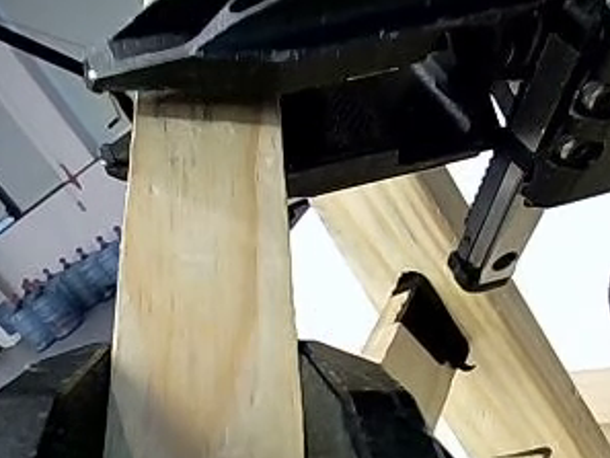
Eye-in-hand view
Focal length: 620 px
Give the depth of the spot at pixel (x=270, y=282) relative to the camera. I need it in cm. A rough figure will do. -> 10
distance from camera to the spot at pixel (x=580, y=13), in cm? A rough figure will do. -> 12
Could you work out the distance between the spot at pixel (x=270, y=282) and the spot at pixel (x=370, y=243), in cm? A rough figure will do. -> 13
In this image, is the spot at pixel (x=237, y=393) over 18cm away from the camera? True or false? -> False
Check whether the spot at pixel (x=255, y=87) lies at a greater depth than the spot at pixel (x=370, y=243). True or false? -> False
how far between the spot at pixel (x=237, y=393) and the spot at pixel (x=255, y=87)
I need it in cm. A rough figure will do. -> 6
